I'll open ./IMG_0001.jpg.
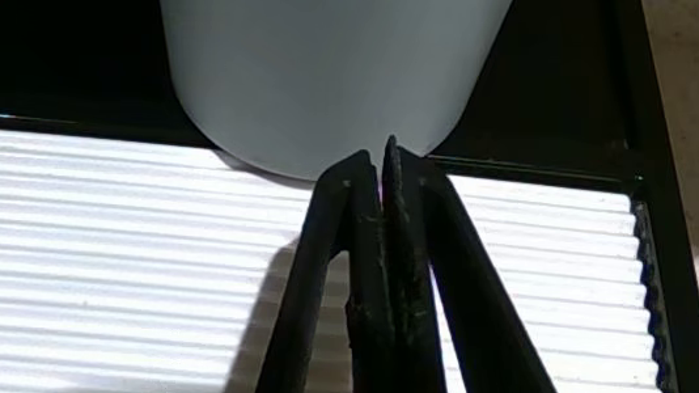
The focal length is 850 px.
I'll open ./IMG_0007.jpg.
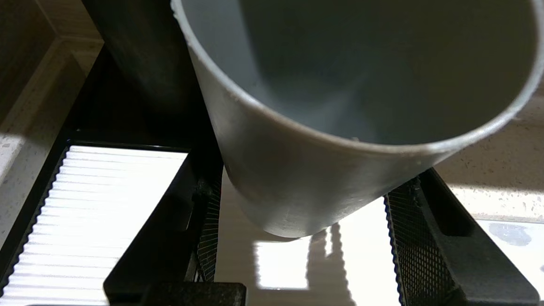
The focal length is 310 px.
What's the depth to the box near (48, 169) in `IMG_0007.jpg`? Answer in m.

0.176

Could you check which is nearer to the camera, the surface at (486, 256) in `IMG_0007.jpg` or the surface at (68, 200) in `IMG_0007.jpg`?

surface at (486, 256) in `IMG_0007.jpg`

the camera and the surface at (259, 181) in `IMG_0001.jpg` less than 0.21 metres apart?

yes

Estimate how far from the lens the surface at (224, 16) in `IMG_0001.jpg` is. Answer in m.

0.127

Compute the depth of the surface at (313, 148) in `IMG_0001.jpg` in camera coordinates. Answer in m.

0.146

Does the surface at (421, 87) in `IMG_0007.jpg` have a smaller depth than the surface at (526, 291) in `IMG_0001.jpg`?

yes

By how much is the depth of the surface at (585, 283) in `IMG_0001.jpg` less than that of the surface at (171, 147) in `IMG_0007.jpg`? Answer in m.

0.036

